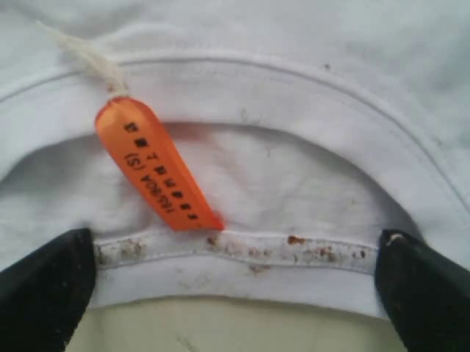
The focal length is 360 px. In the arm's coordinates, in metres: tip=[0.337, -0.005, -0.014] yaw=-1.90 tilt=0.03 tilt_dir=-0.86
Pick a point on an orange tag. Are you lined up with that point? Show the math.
Orange tag: at (133, 135)
Spot straight below the gripper: (238, 247)
Gap right in the image: about -0.029 m
Gap up in the image: about 0.043 m
Image right, in the arm's axes = (cos(yaw), sin(yaw)) = (cos(-1.90), sin(-1.90)) = (-0.323, -0.946)
Image up, in the arm's axes = (-sin(yaw), cos(yaw)) = (0.946, -0.323)
Move = gap right * image right + gap up * image up = -0.029 * (-0.323, -0.946) + 0.043 * (0.946, -0.323) = (0.050, 0.014) m
Target = tip + move = (0.337, -0.005) + (0.050, 0.014) = (0.387, 0.009) m
Length of the move = sqrt(0.050^2 + 0.014^2) = 0.052 m
Lined up (within 0.02 m)? 0.052 >= 0.02, so no
